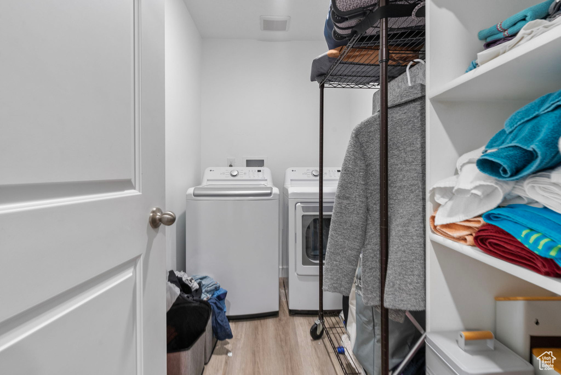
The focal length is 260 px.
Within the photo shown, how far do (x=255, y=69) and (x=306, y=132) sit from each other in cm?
82

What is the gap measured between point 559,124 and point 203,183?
7.00ft

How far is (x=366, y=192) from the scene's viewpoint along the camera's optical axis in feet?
2.97

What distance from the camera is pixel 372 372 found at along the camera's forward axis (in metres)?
0.97

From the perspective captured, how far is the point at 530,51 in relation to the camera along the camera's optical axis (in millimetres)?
445

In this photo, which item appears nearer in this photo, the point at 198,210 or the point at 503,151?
the point at 503,151

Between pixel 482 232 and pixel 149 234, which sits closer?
pixel 482 232

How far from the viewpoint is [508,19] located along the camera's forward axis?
22.7 inches

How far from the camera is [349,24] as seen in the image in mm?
978

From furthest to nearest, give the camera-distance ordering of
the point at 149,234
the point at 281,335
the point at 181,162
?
1. the point at 181,162
2. the point at 281,335
3. the point at 149,234

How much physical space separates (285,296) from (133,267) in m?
1.78

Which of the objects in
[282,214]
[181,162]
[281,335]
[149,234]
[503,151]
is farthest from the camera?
[282,214]

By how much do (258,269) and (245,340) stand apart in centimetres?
43

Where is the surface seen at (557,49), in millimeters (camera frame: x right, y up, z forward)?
(461, 229, 432)

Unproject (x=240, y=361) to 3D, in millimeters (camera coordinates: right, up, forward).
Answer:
(-221, -954, 1426)

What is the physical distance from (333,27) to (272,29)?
1.60 metres

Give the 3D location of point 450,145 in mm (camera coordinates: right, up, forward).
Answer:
(472, 117, 724)

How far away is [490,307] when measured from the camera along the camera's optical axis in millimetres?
718

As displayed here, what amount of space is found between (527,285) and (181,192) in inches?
76.6

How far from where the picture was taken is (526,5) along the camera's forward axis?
0.70m

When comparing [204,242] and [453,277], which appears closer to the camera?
[453,277]

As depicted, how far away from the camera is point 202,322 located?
1.30 metres

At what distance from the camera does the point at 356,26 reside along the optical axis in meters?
0.92
